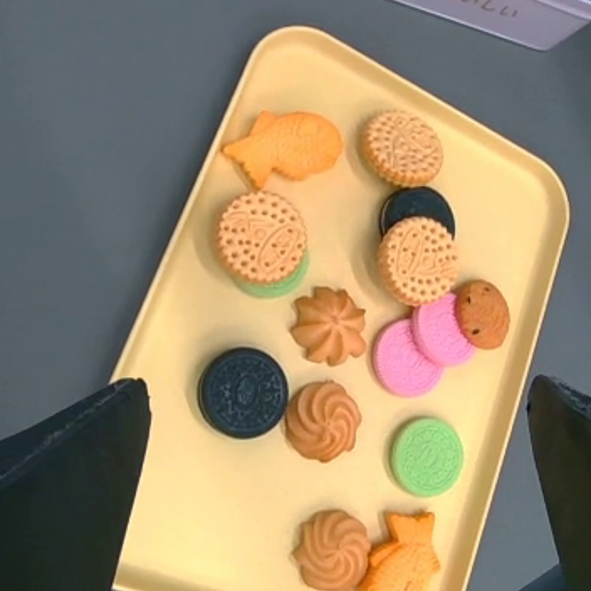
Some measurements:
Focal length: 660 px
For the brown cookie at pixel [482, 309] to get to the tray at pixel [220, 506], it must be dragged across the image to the left.
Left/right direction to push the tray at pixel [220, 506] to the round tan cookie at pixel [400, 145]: right.
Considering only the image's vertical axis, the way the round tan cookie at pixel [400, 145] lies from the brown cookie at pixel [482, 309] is up.
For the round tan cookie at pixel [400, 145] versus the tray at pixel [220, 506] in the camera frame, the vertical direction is up.
